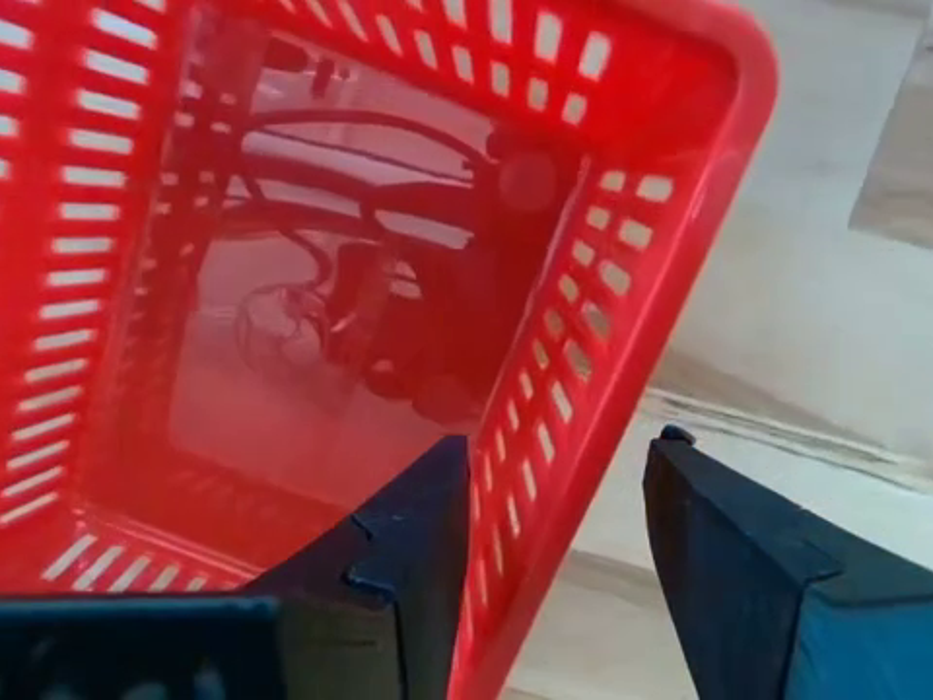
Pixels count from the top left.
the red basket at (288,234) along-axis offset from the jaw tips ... 0.039m
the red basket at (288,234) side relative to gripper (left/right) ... Left
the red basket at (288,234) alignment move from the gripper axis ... Left: 0.056m, up: 0.032m
